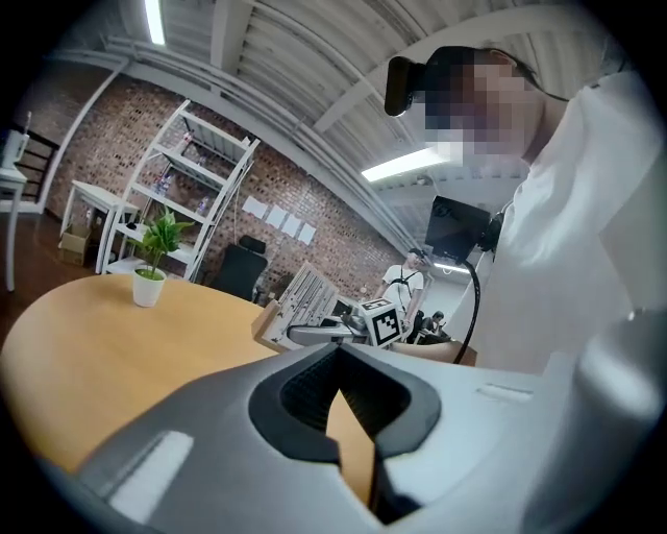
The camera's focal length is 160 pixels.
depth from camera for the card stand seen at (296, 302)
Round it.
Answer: Approximately 23 centimetres.
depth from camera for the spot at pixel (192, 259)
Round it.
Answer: Approximately 127 centimetres.
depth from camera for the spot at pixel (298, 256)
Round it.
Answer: Approximately 266 centimetres.
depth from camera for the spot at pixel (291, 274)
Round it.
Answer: Approximately 264 centimetres.
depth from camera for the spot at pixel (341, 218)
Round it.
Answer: Approximately 301 centimetres.
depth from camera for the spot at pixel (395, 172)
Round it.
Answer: Approximately 175 centimetres.
